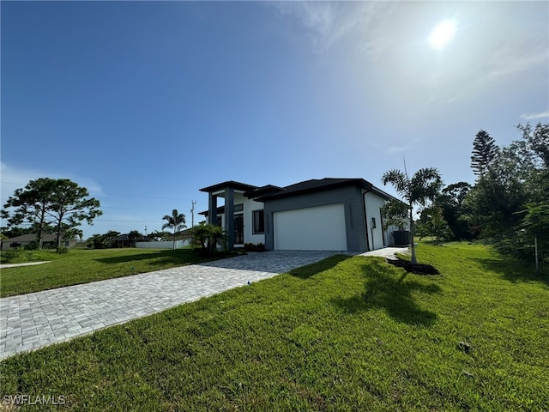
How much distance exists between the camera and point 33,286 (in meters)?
6.20

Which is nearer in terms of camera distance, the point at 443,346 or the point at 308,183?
the point at 443,346

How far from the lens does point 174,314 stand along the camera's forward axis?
381 cm

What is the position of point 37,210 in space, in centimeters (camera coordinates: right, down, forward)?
(-2834, 56, 2570)

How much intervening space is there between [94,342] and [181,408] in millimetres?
1971

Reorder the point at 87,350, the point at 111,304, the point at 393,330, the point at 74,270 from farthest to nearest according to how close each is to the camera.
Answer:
the point at 74,270
the point at 111,304
the point at 393,330
the point at 87,350

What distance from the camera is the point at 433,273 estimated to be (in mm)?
6867

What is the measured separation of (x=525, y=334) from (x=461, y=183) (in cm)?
4723

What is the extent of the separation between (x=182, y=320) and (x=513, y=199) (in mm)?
20007

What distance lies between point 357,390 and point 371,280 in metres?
4.18

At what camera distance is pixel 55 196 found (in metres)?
25.5

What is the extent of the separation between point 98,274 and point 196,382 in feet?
24.6

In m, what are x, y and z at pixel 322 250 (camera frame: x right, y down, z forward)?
(2.52, 2.34, 11.40)

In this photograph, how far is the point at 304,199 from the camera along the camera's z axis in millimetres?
12180

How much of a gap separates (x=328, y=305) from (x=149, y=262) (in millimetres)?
9088

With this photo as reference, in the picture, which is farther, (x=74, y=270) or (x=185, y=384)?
(x=74, y=270)

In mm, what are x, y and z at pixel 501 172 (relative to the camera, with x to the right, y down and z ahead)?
(15979, -2326, 15148)

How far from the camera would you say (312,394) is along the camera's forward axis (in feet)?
6.77

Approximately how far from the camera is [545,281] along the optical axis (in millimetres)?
6797

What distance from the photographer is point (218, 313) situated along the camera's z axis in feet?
12.7

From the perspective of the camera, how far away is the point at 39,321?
3764 mm

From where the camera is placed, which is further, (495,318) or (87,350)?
(495,318)

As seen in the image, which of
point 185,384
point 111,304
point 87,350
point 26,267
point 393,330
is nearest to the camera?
point 185,384
